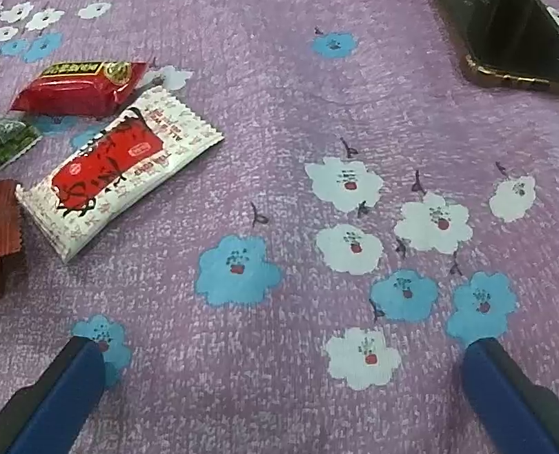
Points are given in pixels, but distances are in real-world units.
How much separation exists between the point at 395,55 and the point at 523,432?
6.66 inches

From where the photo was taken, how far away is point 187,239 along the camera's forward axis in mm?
134

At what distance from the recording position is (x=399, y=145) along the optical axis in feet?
0.51

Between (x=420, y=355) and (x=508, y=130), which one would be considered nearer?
(x=420, y=355)

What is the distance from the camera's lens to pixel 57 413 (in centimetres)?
7.8

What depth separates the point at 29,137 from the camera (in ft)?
0.52

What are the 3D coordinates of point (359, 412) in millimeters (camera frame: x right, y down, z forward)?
(21, 50, 105)

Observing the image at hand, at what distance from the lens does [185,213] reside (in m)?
0.14

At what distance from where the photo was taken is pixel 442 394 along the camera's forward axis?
0.347ft

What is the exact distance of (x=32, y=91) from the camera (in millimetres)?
159

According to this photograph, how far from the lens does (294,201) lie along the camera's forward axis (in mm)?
141

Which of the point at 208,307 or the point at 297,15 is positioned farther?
the point at 297,15

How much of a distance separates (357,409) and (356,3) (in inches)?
8.08

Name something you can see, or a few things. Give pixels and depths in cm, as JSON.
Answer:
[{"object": "black phone", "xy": [502, 20], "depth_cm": 19.0}, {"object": "red bar packet", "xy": [81, 89], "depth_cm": 15.8}]

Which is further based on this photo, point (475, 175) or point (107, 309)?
point (475, 175)

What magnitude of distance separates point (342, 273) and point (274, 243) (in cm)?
2.3

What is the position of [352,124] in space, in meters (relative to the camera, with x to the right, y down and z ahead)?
(0.029, -0.040, 0.161)

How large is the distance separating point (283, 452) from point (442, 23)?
0.22m
